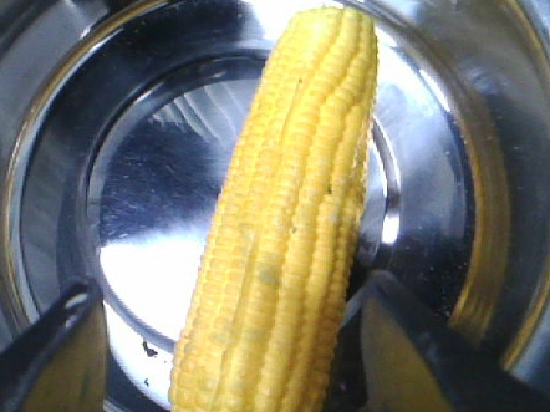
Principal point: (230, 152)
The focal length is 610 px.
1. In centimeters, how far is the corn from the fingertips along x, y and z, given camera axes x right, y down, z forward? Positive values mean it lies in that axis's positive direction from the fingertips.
0.7, 2.5, 6.4
